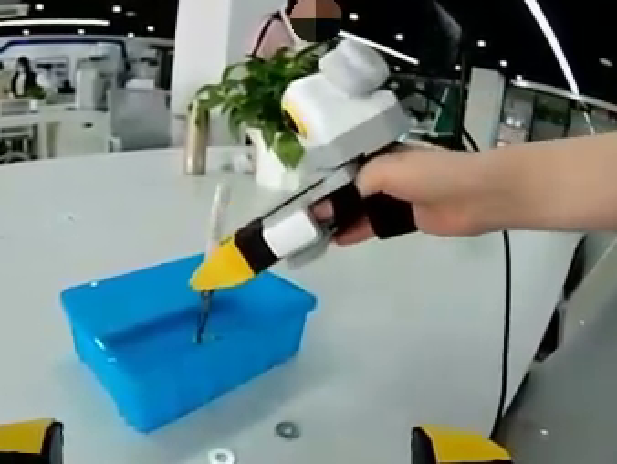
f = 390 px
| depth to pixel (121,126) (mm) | 2301 |
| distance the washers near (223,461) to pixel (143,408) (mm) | 60 |
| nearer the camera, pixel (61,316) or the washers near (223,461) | washers near (223,461) |
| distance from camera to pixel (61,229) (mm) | 482 |
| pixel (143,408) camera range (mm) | 198 |
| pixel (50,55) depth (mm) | 3878 |
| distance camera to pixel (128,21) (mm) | 4240 |
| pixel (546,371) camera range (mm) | 337 |
